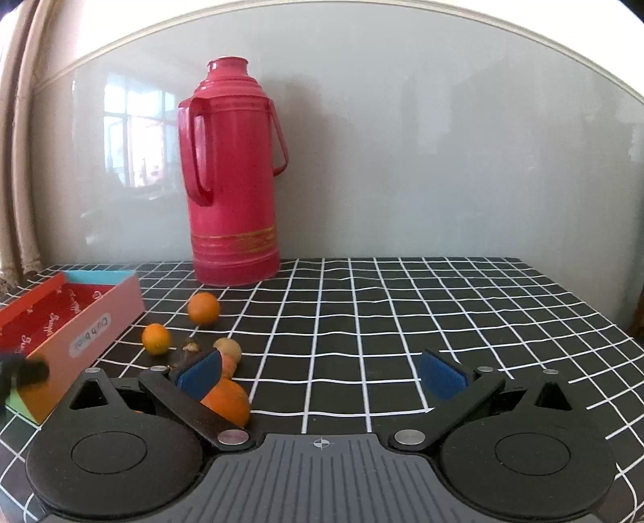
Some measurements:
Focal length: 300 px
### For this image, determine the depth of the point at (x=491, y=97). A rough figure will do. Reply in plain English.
It's roughly 45 cm from the lens.

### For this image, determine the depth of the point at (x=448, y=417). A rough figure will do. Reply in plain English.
It's roughly 6 cm from the lens.

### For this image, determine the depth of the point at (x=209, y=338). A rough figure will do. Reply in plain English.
It's roughly 31 cm from the lens.

